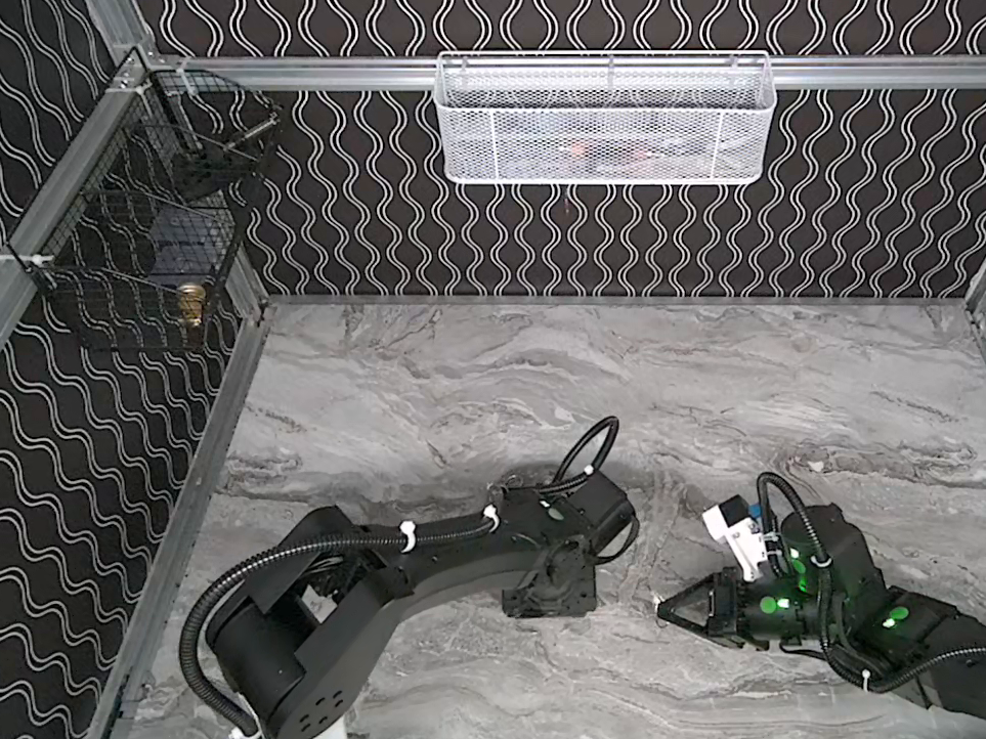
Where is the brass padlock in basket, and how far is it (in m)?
(190, 294), 0.822 m
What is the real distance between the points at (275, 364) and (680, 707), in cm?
74.9
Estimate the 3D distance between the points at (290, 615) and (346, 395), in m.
0.64
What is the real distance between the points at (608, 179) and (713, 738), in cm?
64.8
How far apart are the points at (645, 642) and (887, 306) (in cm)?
68.7
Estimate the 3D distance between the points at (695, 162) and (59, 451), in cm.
77.0
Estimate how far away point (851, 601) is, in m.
0.65
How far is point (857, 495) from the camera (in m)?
1.01
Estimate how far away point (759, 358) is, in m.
1.16
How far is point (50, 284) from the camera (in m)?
0.73
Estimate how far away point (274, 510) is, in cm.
99.1
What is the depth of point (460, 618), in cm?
90.3
